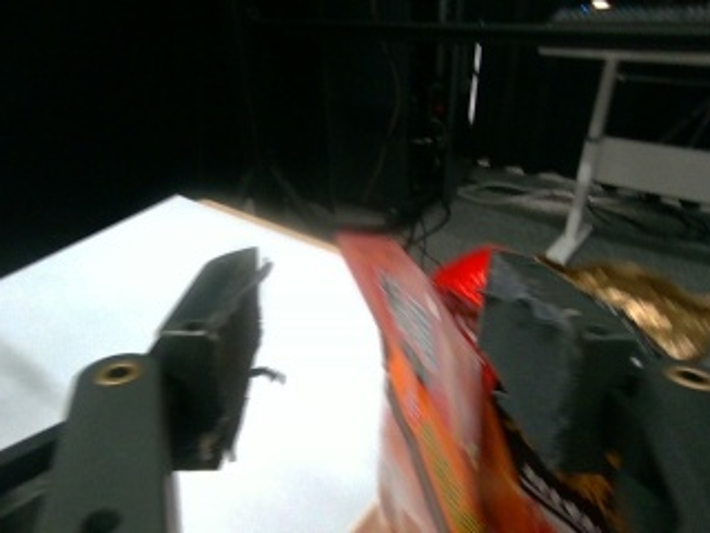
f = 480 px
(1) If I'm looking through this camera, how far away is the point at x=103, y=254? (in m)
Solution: approximately 0.648 m
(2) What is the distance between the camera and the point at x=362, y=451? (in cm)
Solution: approximately 38.4 cm
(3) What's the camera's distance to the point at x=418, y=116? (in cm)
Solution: approximately 183.8 cm
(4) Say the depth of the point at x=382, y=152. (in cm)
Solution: approximately 170.5 cm
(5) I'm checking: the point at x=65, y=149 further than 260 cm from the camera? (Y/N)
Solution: N
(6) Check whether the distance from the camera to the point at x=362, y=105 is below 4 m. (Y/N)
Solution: Y
